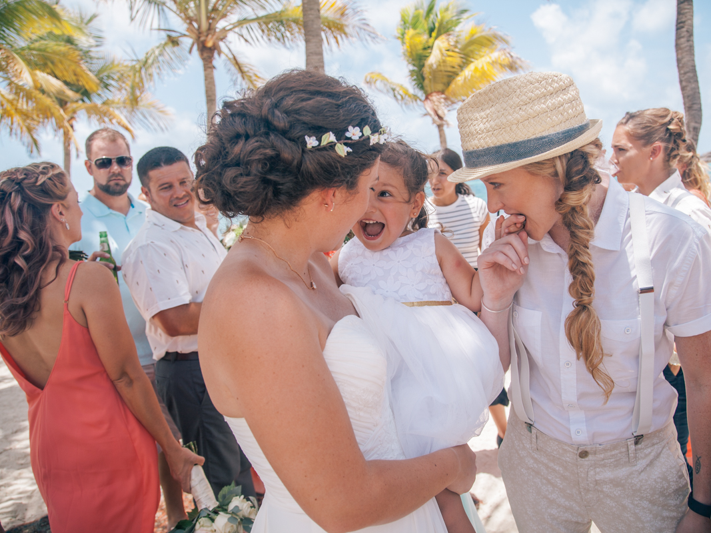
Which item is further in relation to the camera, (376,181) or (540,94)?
(376,181)

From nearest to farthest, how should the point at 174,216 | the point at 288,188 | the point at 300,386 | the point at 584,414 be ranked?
the point at 300,386
the point at 288,188
the point at 584,414
the point at 174,216

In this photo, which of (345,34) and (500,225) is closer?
(500,225)

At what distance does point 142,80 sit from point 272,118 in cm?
1644

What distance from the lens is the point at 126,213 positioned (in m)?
4.81

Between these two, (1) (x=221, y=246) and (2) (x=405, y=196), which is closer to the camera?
(2) (x=405, y=196)

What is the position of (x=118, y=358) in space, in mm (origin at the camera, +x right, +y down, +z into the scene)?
(-1275, 497, 2492)

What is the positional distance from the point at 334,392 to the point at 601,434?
1200 millimetres

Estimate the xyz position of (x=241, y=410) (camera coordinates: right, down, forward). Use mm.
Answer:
(-316, 401, 1273)

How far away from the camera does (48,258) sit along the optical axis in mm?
2479

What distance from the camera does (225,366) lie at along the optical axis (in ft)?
4.13

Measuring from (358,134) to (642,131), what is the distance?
3226 mm

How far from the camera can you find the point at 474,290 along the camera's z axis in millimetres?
2149

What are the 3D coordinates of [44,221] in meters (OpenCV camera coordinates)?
(-1.69, -0.25, 2.54)

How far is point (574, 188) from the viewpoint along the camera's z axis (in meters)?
1.65

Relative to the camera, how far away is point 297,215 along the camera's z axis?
5.03 feet

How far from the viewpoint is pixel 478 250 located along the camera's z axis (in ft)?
18.4

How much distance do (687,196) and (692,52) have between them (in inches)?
227

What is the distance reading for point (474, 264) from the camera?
17.6 feet

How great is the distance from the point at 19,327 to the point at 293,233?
1.78m

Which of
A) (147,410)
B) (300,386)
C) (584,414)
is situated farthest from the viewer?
(147,410)

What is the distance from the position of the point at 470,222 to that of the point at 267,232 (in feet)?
13.8

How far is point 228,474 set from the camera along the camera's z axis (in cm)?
363
